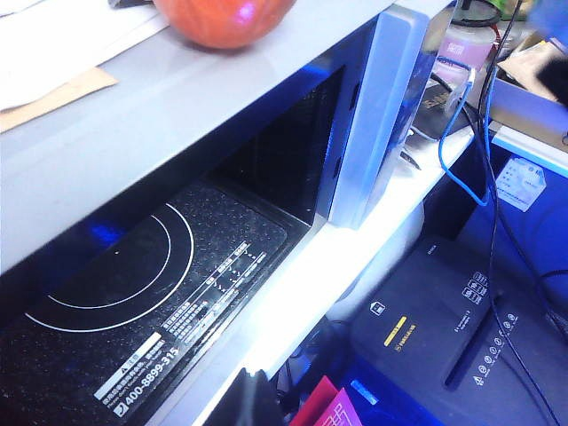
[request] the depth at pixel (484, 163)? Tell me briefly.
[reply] I'd estimate 0.685 m.
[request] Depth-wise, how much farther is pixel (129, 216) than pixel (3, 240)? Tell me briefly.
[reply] 0.031 m, approximately.
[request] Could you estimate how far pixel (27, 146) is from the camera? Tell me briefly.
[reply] Close to 0.152 m.
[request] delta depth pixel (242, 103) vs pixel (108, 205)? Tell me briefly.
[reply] Depth difference is 0.046 m.
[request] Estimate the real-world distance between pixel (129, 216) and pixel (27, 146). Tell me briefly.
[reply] I get 0.045 m.
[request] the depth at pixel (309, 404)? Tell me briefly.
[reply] About 0.580 m from the camera.
